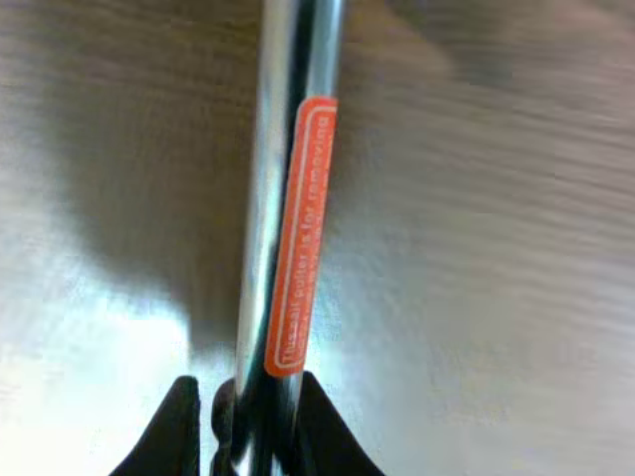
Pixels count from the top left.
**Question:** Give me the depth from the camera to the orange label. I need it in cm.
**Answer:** 6.4cm

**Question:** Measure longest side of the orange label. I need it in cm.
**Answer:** 4.4cm

